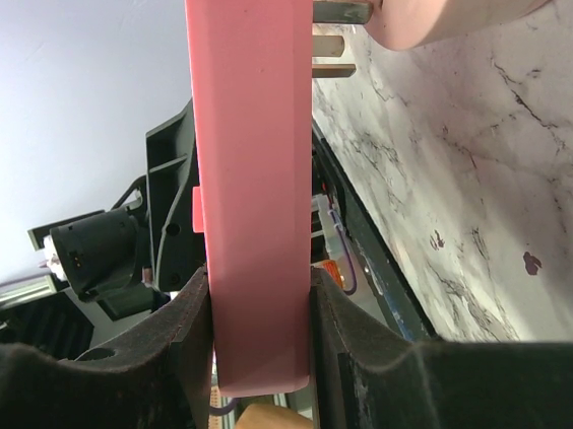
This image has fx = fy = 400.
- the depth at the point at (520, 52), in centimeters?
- 10.1 cm
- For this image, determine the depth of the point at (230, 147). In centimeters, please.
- 9.9 cm
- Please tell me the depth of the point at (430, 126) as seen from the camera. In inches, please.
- 6.7 in
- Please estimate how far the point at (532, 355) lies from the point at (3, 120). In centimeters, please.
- 91.8 cm
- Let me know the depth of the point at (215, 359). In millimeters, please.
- 119 mm
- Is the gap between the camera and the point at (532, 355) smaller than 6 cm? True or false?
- True
